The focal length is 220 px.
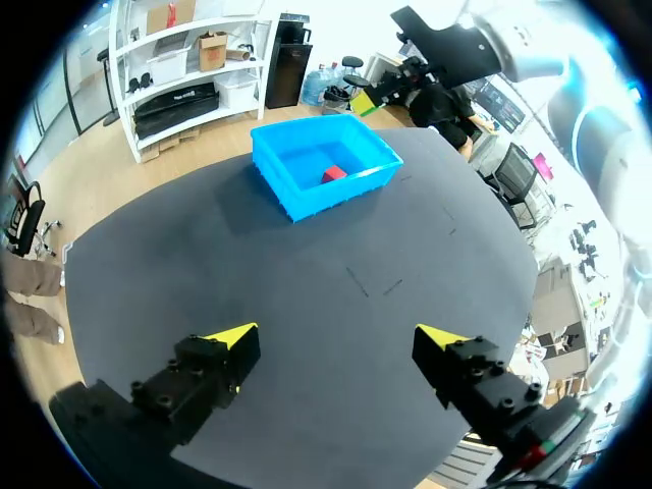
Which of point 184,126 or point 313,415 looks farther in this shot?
point 184,126

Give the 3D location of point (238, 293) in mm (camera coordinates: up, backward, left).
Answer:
(-57, -250, 123)

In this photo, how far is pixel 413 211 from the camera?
408 mm

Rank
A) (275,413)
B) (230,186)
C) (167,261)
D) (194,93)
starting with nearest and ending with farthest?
1. (275,413)
2. (167,261)
3. (230,186)
4. (194,93)

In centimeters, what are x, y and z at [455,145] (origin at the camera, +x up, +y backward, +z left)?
(88.8, -146.5, -102.4)

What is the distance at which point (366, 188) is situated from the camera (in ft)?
1.231

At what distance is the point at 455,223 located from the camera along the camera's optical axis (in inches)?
17.31

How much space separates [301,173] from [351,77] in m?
2.126

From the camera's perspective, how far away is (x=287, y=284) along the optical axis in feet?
0.900

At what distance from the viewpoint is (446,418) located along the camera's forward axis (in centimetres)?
23.4

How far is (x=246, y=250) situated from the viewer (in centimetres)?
27.9

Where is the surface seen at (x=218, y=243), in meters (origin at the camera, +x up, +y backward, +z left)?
(0.007, -0.270, 0.165)

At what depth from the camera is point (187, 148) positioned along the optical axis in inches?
46.63

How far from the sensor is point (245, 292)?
0.253m

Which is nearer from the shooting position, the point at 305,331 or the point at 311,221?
the point at 305,331

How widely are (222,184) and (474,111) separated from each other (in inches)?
76.88

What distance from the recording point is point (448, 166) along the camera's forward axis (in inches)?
22.28

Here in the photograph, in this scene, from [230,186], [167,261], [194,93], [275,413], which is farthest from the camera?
[194,93]

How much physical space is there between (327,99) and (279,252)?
1.917 metres

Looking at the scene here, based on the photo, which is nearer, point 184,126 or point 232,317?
point 232,317

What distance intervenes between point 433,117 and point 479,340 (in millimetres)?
1882

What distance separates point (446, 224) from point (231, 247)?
1.379ft

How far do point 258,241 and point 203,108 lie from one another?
5.278ft
